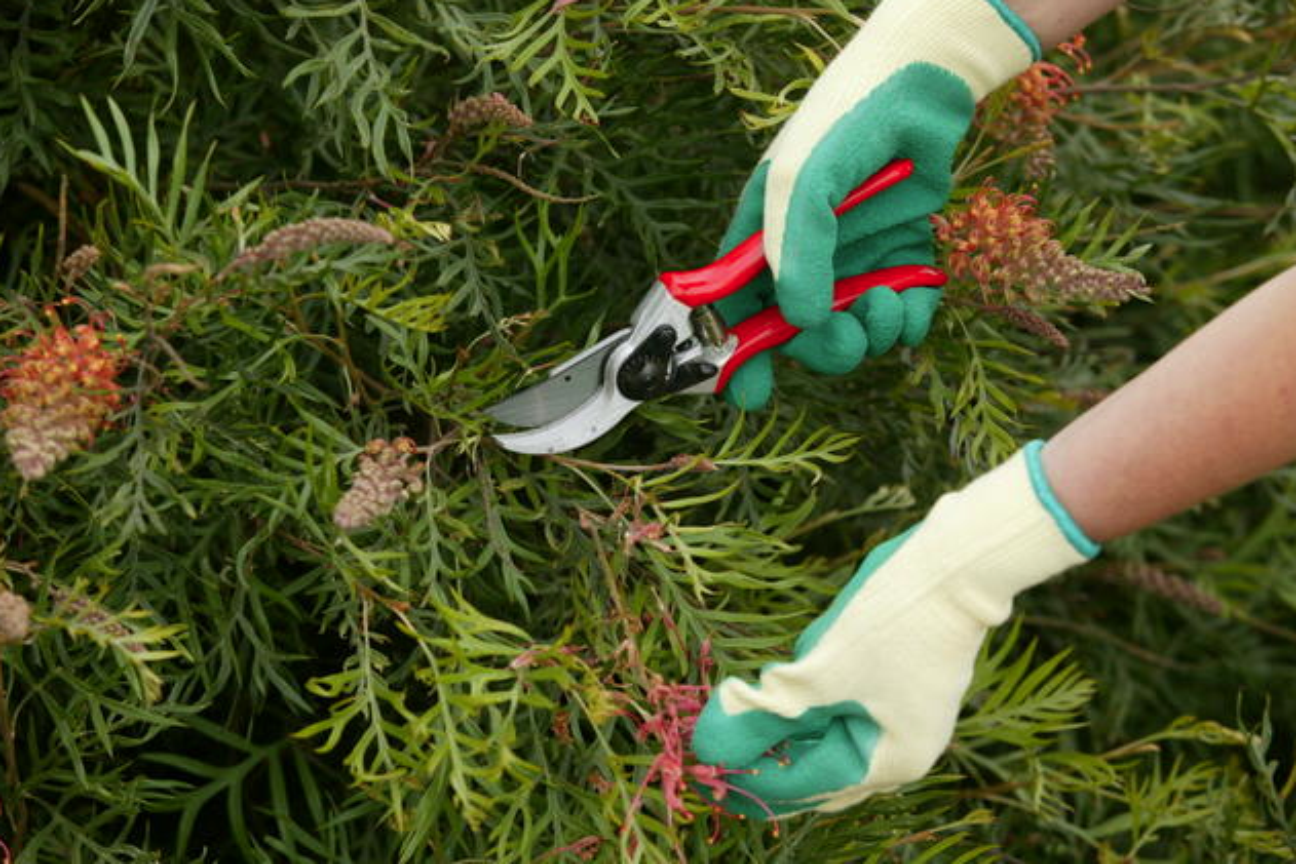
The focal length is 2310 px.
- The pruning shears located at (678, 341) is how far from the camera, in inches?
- ~38 in.
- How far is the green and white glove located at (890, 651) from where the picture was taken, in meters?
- ~0.89 m.
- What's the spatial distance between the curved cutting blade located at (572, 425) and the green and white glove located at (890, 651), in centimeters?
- ~17 cm.
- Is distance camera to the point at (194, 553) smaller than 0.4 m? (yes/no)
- No.
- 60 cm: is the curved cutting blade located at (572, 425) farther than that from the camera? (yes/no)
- Yes.
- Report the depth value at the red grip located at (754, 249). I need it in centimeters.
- ~98 cm.
